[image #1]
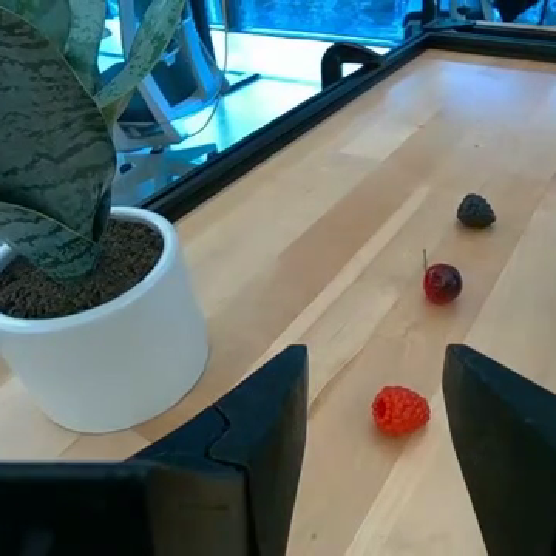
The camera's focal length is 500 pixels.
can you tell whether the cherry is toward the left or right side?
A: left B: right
B
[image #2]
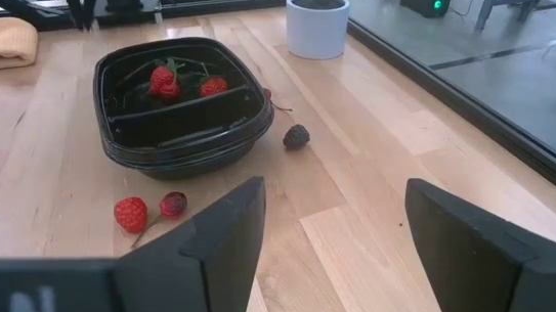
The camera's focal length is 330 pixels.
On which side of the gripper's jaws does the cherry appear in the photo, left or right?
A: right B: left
B
